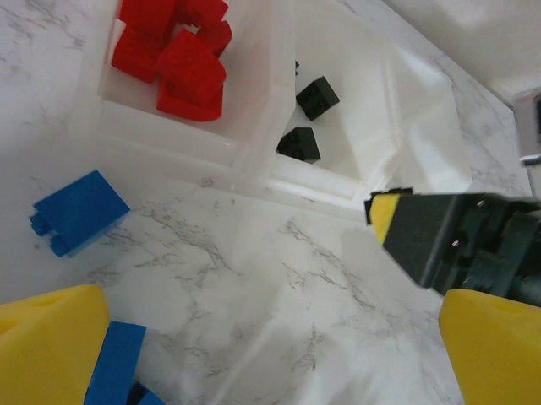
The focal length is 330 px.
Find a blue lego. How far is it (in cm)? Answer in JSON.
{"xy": [83, 210], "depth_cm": 18.6}
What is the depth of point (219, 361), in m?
0.23
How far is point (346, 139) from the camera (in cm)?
33.3
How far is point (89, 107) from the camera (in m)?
0.19
